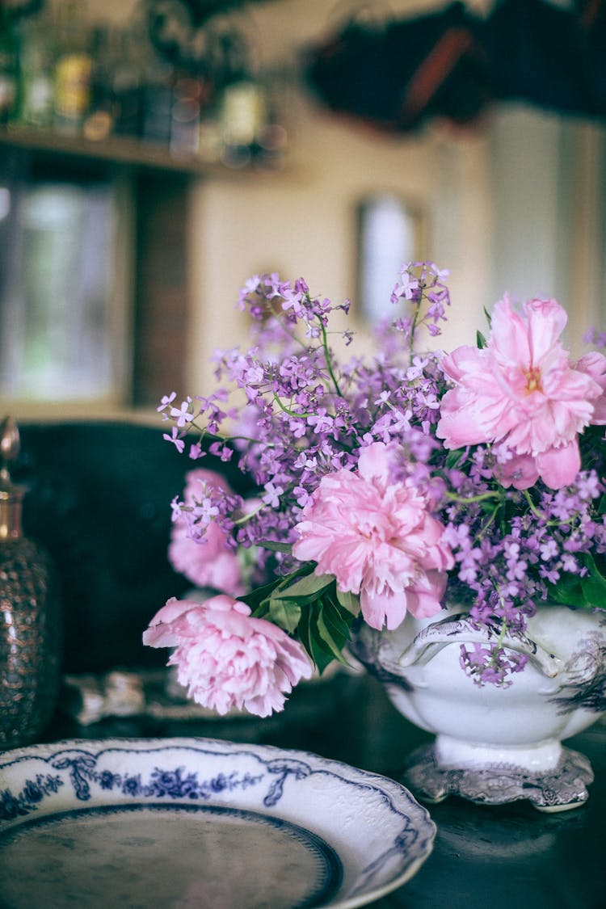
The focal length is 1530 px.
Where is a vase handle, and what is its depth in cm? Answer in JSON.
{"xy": [474, 637], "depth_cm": 118.1}
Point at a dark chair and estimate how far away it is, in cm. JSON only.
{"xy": [105, 532], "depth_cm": 194.0}
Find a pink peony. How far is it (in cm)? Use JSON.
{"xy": [376, 540], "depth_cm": 111.4}
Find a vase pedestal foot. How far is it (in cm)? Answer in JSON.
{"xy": [498, 779], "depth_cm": 124.1}
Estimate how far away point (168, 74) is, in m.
3.60
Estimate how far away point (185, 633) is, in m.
1.14
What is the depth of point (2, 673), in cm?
133.2
